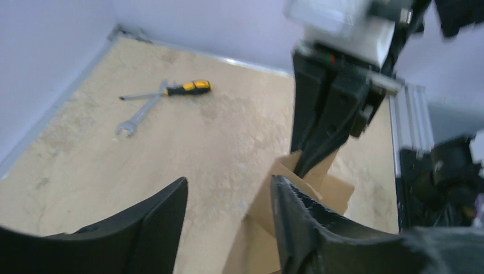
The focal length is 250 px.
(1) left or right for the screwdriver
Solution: left
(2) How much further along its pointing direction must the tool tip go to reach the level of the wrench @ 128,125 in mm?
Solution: about 274mm
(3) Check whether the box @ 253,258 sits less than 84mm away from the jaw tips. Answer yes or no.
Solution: yes
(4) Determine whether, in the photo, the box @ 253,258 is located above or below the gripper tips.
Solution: below
